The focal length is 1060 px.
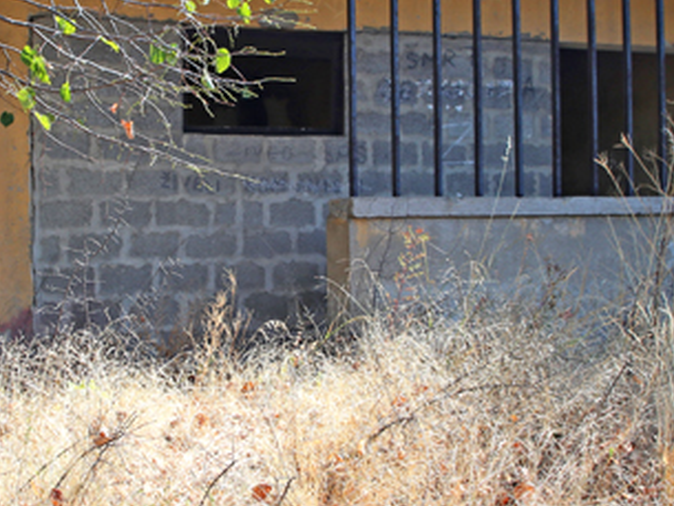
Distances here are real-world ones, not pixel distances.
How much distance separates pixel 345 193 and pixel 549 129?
1897mm

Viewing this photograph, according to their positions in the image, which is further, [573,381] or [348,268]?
[348,268]

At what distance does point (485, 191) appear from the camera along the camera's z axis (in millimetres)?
7589

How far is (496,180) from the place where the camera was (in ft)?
25.3

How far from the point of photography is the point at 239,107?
8.22m

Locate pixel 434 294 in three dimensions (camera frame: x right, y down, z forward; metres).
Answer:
(0.53, 0.23, 5.98)

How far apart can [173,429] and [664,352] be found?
6.40 feet

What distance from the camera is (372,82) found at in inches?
284

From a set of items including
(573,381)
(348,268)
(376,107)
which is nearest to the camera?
(573,381)

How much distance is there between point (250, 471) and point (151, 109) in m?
3.32

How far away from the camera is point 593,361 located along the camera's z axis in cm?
471

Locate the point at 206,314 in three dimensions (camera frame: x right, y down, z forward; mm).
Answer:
(-813, 382, 6517)

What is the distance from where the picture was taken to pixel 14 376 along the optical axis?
465 cm

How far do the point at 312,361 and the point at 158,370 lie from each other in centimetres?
80

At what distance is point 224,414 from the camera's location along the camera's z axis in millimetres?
4349

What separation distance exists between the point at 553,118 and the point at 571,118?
13.7ft

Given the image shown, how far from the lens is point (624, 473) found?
152 inches

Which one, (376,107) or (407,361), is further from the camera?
(376,107)

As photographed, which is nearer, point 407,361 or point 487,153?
point 407,361

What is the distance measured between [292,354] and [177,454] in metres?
1.33

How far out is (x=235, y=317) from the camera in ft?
21.5

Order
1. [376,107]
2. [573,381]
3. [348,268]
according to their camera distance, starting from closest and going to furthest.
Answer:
[573,381] → [348,268] → [376,107]

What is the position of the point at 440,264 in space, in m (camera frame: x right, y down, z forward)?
(0.59, 0.06, 6.23)
